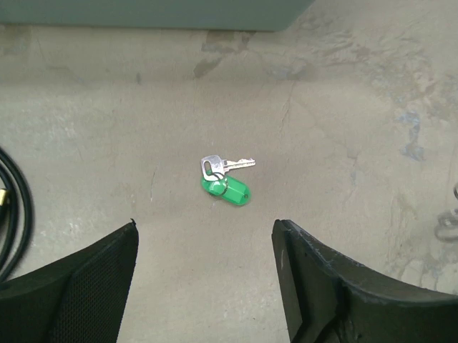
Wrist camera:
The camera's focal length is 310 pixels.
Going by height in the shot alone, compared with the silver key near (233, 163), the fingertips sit lower.
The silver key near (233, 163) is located 153 mm from the end effector's fingertips.
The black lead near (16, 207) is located 196 mm from the end effector's fingertips.
